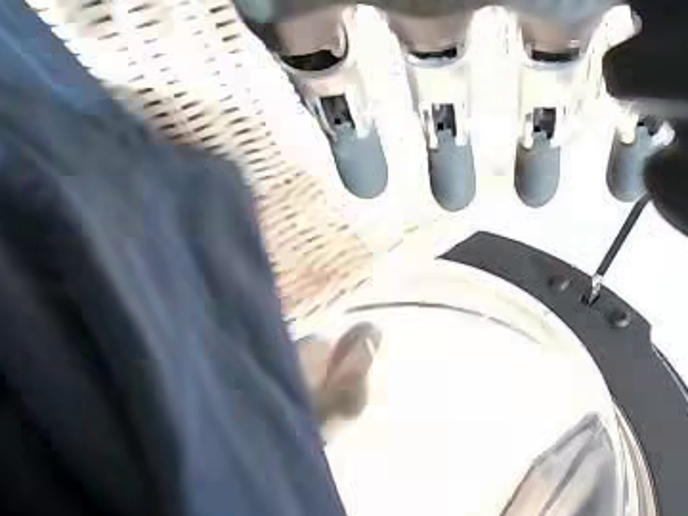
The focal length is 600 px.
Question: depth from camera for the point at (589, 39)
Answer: 12.7 cm

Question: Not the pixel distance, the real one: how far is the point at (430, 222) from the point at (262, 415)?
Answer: 20.7 cm

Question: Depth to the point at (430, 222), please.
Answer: 32.4 cm

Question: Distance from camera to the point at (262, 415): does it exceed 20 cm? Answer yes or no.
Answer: No

